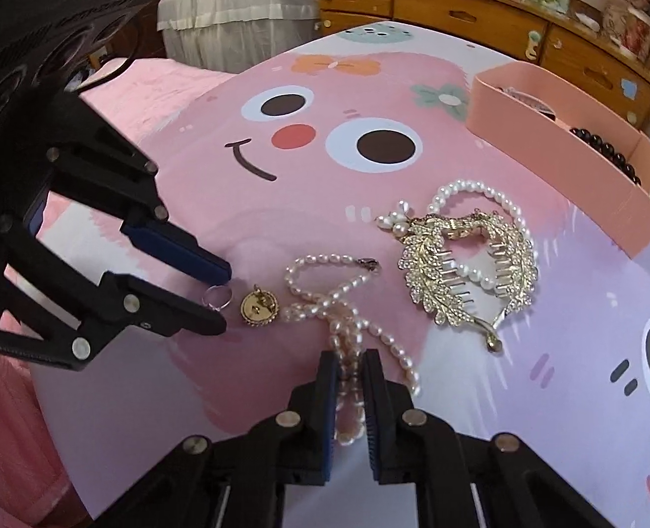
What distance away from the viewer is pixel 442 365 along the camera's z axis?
0.401 ft

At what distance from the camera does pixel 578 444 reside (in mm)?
88

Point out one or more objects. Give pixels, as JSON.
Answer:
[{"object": "dresser", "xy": [471, 14]}]

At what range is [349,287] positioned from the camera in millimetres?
147

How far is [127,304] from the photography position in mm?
96

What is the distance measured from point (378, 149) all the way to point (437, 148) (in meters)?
0.044

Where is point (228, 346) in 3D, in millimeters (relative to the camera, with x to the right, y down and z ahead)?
(-47, 39, 139)

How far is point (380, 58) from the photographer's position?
0.972 feet

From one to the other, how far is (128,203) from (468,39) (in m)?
0.968

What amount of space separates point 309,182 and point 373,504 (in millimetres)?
179

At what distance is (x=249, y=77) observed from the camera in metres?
0.299

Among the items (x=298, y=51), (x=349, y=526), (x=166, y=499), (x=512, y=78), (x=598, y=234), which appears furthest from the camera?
(x=298, y=51)

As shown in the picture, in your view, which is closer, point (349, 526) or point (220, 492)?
point (220, 492)

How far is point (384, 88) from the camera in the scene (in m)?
0.251

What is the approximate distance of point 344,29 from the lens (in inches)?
35.62

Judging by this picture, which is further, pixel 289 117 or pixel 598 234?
pixel 289 117

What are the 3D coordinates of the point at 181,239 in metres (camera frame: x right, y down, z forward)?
(-0.067, -0.012, 0.131)

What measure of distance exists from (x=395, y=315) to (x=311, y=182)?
100 millimetres
